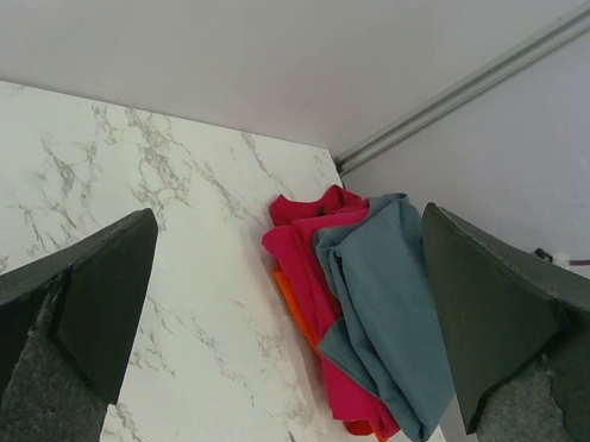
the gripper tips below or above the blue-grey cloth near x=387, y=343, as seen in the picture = above
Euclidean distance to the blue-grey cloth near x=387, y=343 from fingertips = 320 millimeters
